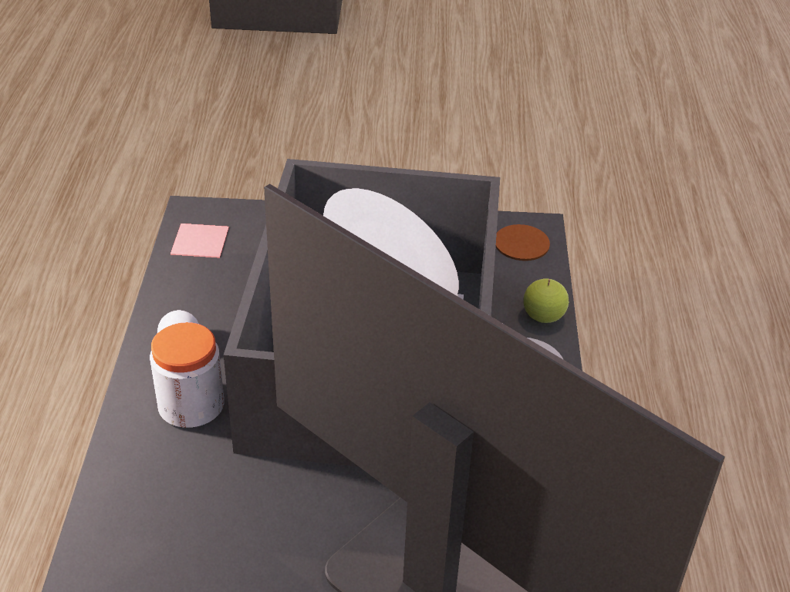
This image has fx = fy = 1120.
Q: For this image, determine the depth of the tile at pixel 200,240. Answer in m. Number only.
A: 1.69
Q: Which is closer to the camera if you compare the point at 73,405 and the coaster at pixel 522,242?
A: coaster at pixel 522,242
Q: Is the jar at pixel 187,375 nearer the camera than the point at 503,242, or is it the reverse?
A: jar at pixel 187,375
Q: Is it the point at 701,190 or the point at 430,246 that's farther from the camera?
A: point at 701,190
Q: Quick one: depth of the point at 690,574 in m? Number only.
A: 2.22
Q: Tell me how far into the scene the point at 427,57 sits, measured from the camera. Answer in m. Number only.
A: 3.76
